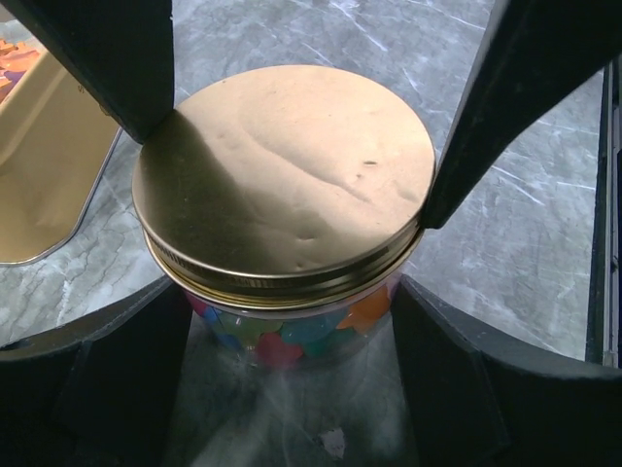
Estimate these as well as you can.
### How far is the spot at [518, 306] from where the picture was taken?
15.1 cm

### From the spot at [92, 408], how far is the lid near [282, 175]?
6.6 cm

### Find the distance between the spot at [459, 380] and the spot at [256, 77].
10.4 cm

